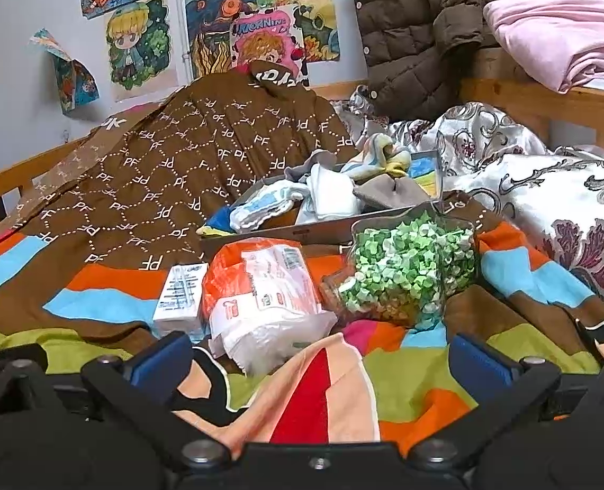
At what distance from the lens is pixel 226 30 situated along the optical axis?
159.8cm

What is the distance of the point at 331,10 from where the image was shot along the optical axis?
1596mm

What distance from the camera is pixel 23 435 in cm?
5.2

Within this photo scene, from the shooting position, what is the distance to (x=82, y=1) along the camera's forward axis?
4.795ft

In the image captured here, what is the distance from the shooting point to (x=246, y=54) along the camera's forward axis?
164.2cm

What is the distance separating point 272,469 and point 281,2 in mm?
1908

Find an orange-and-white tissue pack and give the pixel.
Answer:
(267, 299)

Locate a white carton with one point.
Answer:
(180, 296)

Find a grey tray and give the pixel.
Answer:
(325, 230)

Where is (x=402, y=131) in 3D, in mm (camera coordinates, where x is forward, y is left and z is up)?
(1288, -339, 393)

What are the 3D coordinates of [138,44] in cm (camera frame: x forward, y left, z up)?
(157.9, 78.1, 95.0)

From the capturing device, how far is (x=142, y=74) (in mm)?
1630

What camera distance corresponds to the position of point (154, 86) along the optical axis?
165.4 cm

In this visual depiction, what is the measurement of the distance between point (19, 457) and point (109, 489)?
0.065ft

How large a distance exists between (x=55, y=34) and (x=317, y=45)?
1339 mm

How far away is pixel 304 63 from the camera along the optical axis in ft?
5.492
